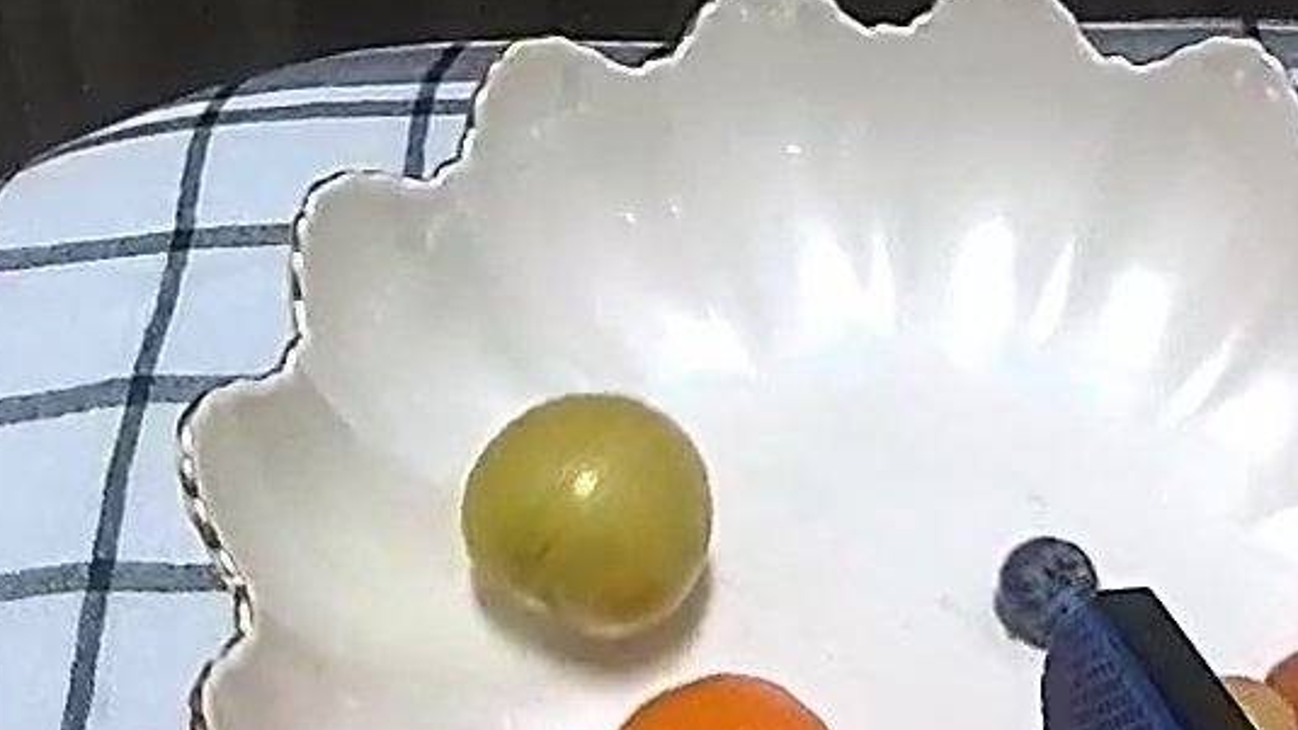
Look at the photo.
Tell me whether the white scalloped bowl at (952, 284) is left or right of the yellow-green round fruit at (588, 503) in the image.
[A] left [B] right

B

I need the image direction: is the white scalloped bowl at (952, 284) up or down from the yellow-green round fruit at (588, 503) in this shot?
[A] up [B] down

A

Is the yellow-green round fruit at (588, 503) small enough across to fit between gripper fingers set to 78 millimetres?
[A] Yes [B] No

A

